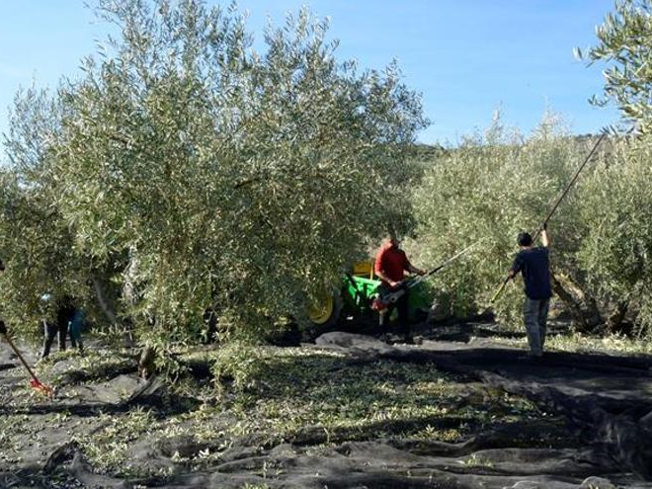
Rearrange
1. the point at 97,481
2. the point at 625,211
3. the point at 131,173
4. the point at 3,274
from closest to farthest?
the point at 97,481 < the point at 131,173 < the point at 3,274 < the point at 625,211

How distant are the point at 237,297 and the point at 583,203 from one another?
8.42 metres

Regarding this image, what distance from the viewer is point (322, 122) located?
25.4 ft

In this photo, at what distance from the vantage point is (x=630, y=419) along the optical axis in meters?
6.14

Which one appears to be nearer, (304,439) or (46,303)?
(304,439)

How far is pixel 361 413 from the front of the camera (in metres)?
7.29

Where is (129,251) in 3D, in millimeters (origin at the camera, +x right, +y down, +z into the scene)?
(-2183, 77, 7841)

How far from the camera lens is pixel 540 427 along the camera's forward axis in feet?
20.9

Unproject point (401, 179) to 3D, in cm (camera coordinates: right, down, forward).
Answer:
(161, -140, 1527)

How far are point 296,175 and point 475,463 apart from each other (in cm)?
331

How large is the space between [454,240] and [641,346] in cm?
435

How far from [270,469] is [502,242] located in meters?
8.86

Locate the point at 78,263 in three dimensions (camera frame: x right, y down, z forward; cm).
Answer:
(-346, 26, 983)

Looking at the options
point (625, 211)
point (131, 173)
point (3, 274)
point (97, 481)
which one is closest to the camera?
point (97, 481)

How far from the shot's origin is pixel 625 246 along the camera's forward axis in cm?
1257

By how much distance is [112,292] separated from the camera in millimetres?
10872

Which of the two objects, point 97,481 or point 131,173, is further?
point 131,173

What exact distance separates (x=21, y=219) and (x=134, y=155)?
3872mm

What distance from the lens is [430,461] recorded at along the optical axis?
5691 mm

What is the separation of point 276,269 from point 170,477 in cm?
251

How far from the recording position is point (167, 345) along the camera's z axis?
7.52 metres

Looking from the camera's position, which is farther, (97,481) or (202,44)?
(202,44)

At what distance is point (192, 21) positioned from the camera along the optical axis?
7.43 m
